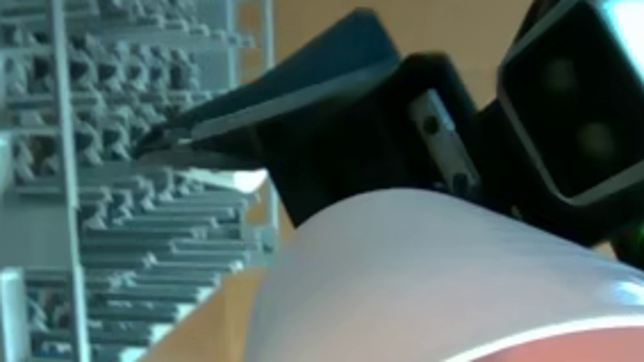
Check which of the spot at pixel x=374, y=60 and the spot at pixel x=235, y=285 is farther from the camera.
The spot at pixel x=235, y=285
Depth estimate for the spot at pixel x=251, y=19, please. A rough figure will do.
About 805 millimetres
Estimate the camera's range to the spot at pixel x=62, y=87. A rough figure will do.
About 351 millimetres
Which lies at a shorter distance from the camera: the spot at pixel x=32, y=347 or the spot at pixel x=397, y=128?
The spot at pixel x=397, y=128
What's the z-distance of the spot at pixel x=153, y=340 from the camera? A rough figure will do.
About 535 millimetres
